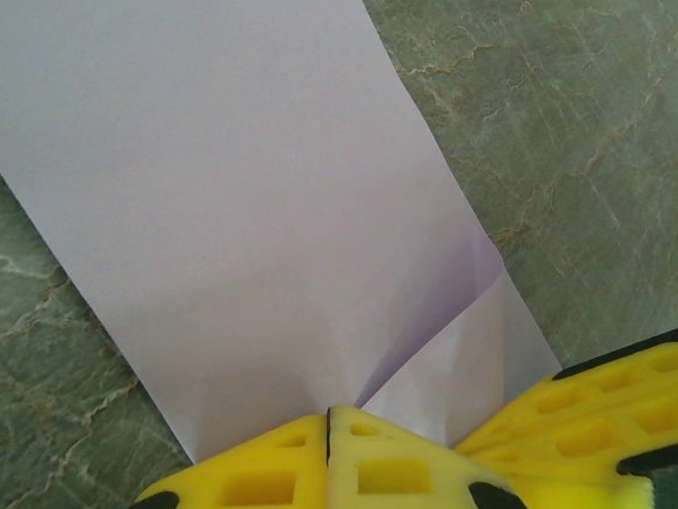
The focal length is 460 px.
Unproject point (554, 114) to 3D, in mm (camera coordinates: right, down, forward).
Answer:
(78, -51, 170)

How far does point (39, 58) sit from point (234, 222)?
46 millimetres

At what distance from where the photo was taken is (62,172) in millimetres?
82

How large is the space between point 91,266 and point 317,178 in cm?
5.3

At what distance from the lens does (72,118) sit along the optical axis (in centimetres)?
8.4

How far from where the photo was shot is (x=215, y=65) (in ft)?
0.337

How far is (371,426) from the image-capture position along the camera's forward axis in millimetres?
81

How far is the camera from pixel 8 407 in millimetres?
70

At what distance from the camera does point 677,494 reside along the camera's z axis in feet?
0.215

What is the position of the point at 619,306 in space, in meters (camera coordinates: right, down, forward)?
(0.100, 0.018, 0.164)

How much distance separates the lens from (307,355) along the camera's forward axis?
0.099 m

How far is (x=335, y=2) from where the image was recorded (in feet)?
0.413

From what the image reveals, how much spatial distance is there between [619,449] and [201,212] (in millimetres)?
86

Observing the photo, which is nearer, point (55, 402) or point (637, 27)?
point (55, 402)

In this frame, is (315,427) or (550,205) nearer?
(315,427)

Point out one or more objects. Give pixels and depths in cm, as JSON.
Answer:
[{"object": "sheet", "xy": [229, 179], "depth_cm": 9.8}]

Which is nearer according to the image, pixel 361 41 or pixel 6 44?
pixel 6 44

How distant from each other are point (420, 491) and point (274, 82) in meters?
0.091
